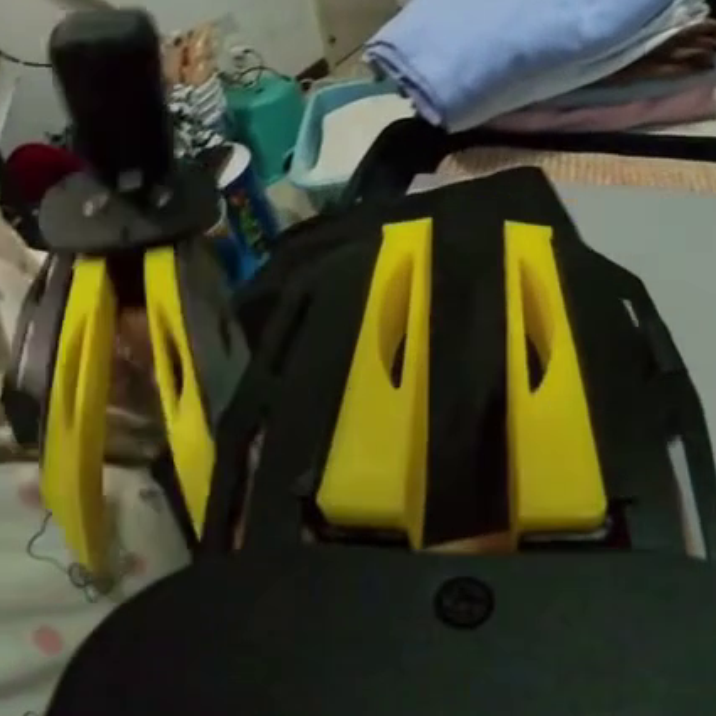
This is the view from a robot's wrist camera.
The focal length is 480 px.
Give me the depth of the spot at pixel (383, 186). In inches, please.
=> I'd say 29.7 in.
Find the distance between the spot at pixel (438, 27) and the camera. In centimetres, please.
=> Estimated at 67.6 cm.
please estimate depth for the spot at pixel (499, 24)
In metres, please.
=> 0.623 m or so.
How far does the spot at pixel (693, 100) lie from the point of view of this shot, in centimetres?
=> The depth is 69.4 cm.
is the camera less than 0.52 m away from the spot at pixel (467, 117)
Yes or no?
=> No.
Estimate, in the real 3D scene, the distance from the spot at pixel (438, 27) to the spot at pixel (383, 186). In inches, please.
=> Just about 11.6 in.
